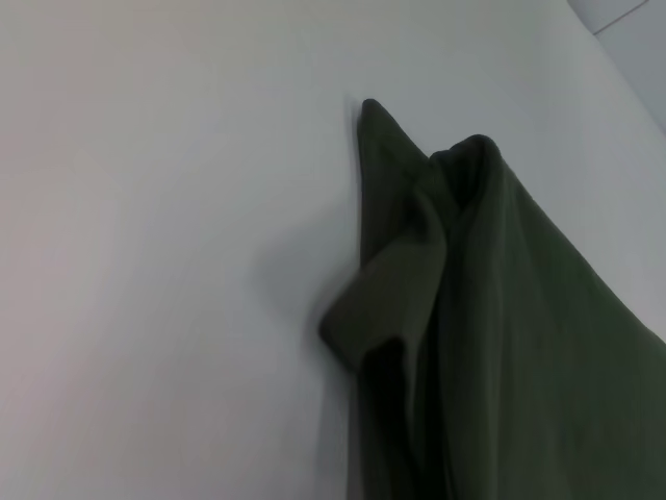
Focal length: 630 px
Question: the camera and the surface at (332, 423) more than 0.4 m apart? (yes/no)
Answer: No.

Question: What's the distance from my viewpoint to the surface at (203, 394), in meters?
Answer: 0.171 m.

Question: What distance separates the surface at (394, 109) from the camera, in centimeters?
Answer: 33.3 cm.

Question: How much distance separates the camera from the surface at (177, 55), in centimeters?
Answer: 22.2 cm.

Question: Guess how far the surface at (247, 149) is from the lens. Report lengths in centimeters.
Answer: 22.9 cm.

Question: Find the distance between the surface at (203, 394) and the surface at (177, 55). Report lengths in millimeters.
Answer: 120 mm.

